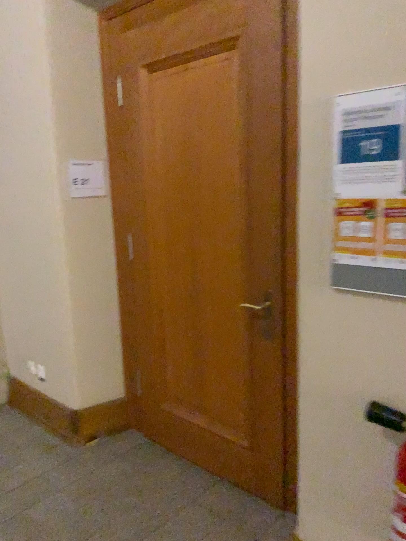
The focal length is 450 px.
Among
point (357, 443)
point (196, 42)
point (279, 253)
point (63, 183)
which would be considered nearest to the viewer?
point (357, 443)

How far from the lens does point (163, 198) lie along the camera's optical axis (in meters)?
2.44

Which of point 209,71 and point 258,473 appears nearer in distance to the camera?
point 209,71

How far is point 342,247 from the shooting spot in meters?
1.42

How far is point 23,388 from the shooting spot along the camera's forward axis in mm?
3336

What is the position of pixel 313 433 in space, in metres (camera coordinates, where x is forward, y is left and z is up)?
(1.64, -0.40, -0.62)

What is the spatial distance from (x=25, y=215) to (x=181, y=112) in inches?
52.0

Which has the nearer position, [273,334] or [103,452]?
[273,334]

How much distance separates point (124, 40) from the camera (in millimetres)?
2498

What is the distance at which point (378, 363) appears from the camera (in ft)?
4.65

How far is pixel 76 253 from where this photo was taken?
2.66m

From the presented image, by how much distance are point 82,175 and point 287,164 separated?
4.21ft

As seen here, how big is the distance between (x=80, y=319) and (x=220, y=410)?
1000 mm

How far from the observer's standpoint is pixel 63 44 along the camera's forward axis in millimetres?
2449

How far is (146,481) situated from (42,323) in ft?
4.21

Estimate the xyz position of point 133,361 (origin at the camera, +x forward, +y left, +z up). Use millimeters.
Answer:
(2863, 440, -619)

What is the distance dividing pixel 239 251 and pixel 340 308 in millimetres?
753

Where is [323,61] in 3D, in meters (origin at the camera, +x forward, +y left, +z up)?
(1.39, -0.38, 0.63)

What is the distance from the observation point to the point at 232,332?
2.25 m

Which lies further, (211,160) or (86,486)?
(86,486)

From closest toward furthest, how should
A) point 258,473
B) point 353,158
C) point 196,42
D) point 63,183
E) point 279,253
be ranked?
point 353,158 < point 279,253 < point 196,42 < point 258,473 < point 63,183

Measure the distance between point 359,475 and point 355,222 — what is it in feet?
2.84

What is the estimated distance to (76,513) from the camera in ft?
7.13
